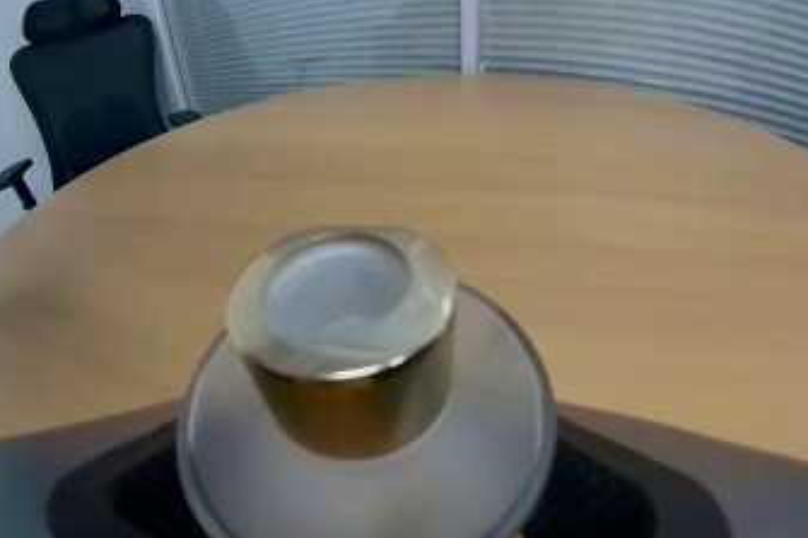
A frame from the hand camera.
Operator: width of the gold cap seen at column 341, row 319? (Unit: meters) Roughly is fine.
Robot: About 0.04 meters
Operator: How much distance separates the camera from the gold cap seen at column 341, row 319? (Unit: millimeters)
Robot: About 70 millimeters
